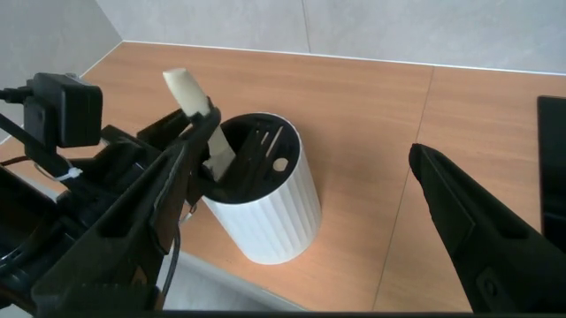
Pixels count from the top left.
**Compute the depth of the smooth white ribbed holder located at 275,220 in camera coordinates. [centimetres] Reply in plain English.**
Roughly 38.3 cm.

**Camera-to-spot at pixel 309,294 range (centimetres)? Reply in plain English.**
Approximately 44.2 cm.

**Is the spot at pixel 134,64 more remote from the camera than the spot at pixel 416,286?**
yes

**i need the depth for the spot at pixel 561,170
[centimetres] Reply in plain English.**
Its depth is about 47.3 cm.

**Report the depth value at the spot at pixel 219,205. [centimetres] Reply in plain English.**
Looks like 35.5 cm.

